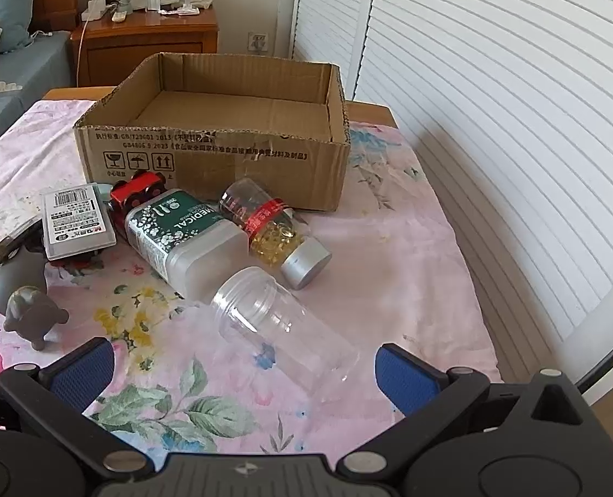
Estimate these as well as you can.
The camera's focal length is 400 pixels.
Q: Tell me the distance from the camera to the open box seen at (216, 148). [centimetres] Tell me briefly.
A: Depth: 33.6 cm.
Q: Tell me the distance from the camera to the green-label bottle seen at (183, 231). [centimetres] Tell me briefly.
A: Depth: 28.7 cm.
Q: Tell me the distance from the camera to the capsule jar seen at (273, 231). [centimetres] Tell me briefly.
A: Depth: 30.2 cm.
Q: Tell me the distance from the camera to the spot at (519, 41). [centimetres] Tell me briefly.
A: Depth: 41.9 cm.
